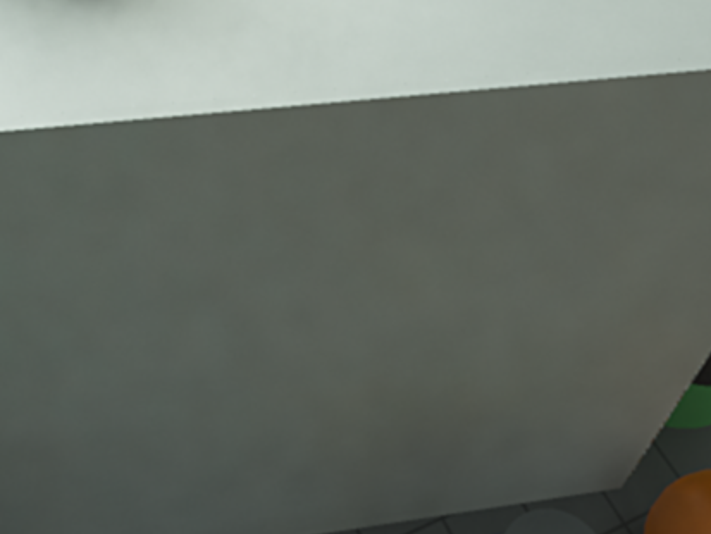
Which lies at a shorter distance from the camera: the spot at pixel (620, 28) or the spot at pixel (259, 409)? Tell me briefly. The spot at pixel (620, 28), I think.
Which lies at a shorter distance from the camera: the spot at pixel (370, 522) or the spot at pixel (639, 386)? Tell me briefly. The spot at pixel (639, 386), I think.
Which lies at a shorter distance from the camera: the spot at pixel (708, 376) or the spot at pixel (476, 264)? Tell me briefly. The spot at pixel (476, 264), I think.
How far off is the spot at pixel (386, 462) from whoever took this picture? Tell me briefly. About 38.2 centimetres.
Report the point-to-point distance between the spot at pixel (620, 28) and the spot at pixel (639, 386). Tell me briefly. The distance is about 17.1 centimetres.
